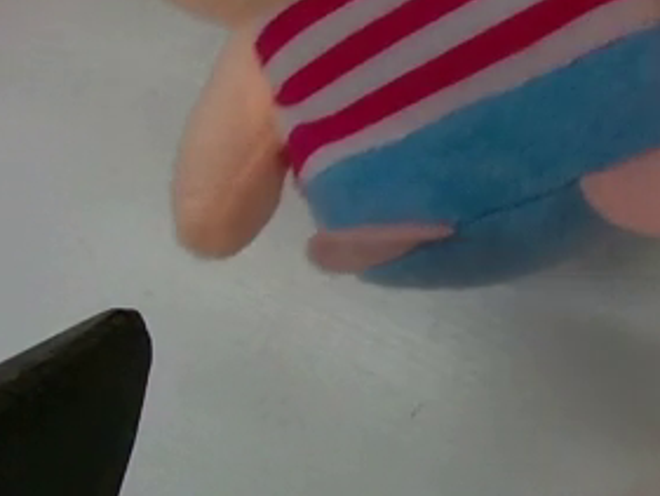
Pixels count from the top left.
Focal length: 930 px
Operator: How far into the scene is the point at (116, 161), counting from the camera?
Robot: 28.4 cm
Operator: Quick one: depth of the point at (132, 358)?
Robot: 14.8 cm
Operator: Estimate depth: the point at (508, 48).
Robot: 16.0 cm
Operator: Need to know if the point at (88, 492) is further from the camera than the point at (325, 191). True or false?
Robot: false
Operator: Ranking the point at (189, 203) and the point at (189, 360) by distance from the camera, which comes out farther?
Robot: the point at (189, 360)
